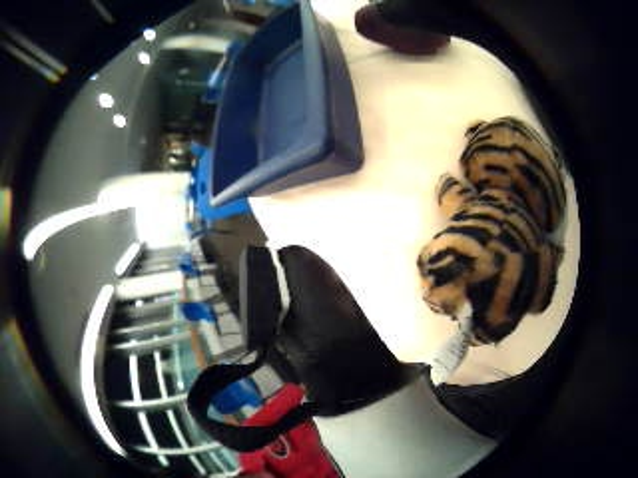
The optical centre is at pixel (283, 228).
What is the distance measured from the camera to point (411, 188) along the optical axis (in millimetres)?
113

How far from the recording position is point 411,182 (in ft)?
0.37

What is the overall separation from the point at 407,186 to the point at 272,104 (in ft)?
0.97

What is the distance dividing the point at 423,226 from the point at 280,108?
0.959 feet

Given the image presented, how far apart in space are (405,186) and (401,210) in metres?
0.02

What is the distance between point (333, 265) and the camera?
0.19 meters

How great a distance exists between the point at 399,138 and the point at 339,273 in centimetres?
16.5

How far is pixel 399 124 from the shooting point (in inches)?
4.26

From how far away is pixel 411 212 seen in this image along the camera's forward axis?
0.12 m

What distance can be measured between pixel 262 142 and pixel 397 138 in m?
0.24

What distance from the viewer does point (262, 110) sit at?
28.6cm

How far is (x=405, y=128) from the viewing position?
4.12 inches

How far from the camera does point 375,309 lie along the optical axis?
145mm

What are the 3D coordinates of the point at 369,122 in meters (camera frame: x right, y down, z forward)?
(0.093, -0.115, 0.131)

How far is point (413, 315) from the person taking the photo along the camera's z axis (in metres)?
0.11

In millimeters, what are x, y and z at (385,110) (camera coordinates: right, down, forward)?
(106, -123, 114)

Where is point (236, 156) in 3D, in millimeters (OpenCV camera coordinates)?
(-88, -136, 264)
